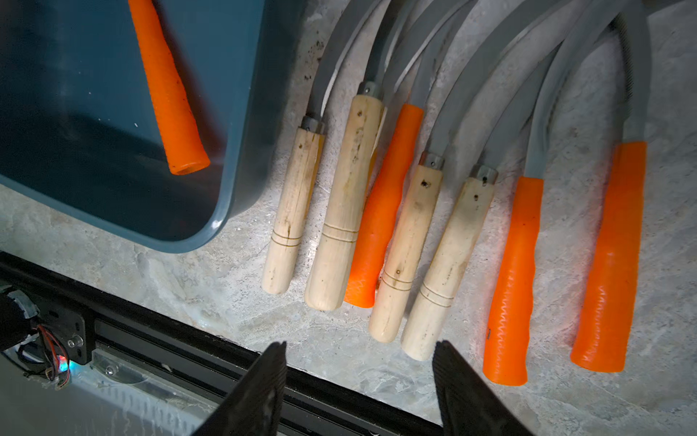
**Question:** From the camera's view, if the gripper moved a little rightward, would the space between it and the bright orange sickle handle at (599, 351) get smaller or larger? Return JSON.
**Answer:** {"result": "smaller"}

**Question:** Camera's view: is leftward or rightward the way to push the bright orange sickle handle at (599, 351) so it ends up touching the orange tapered sickle handle at (187, 158)? Return JSON.
**Answer:** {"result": "leftward"}

**Question:** Is the gripper's right side, from the camera's view, the side facing the orange tapered sickle handle at (187, 158)? Return JSON.
**Answer:** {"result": "no"}

**Question:** Suppose the wrist-camera picture is spun 180 degrees. Of the orange tapered sickle handle at (187, 158) or the pale wooden handle at (446, 270), which ends up closer to the image's top? Return JSON.
**Answer:** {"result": "the pale wooden handle"}

